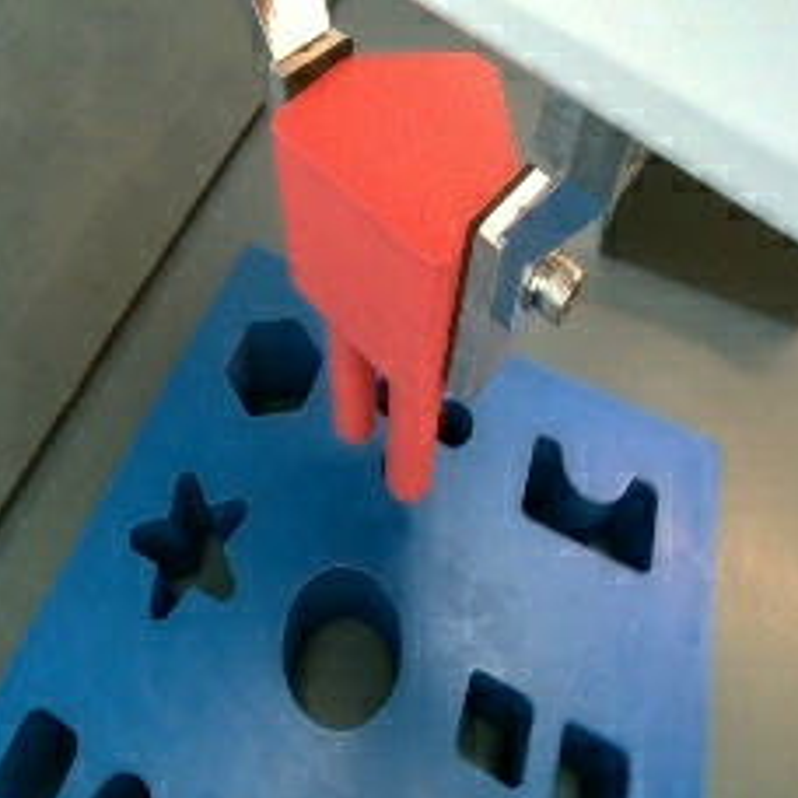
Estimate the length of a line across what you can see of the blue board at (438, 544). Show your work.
Physical span ≈ 24.6 cm
Edge pixels: (78, 544), (712, 544)
Span in the image = 712 - 78 = 634 px
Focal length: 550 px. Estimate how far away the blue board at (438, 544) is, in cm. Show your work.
Depth = focal length * physical span / span in the image = 550 * 24.6 / 634 = 21.3 cm
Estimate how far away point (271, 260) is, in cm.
27.4
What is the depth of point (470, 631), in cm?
19.7
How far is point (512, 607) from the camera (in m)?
0.20
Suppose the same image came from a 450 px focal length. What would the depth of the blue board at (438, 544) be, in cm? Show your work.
Depth = focal length * physical span / span in the image = 450 * 24.6 / 634 = 17.5 cm
